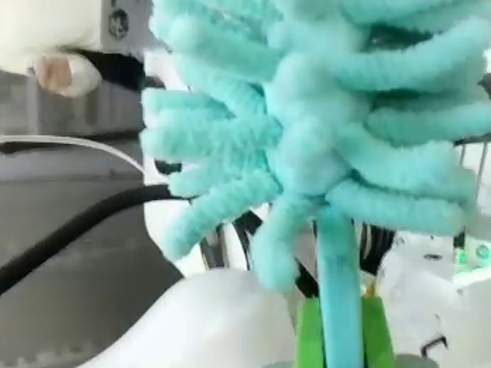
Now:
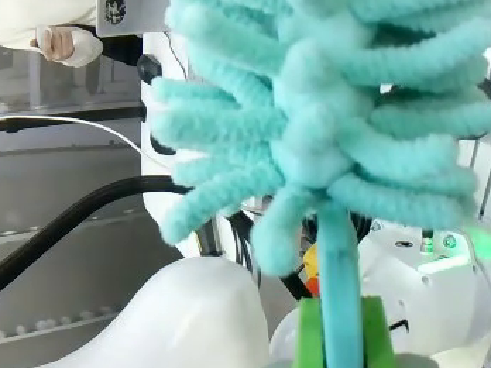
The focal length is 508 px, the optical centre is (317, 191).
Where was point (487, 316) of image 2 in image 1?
out of view
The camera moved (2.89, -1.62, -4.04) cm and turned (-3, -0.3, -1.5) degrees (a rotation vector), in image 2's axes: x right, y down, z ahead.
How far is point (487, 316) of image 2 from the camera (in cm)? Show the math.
Same point in image 1: out of view, so can't triangulate
Estimated depth: about 56.0 cm
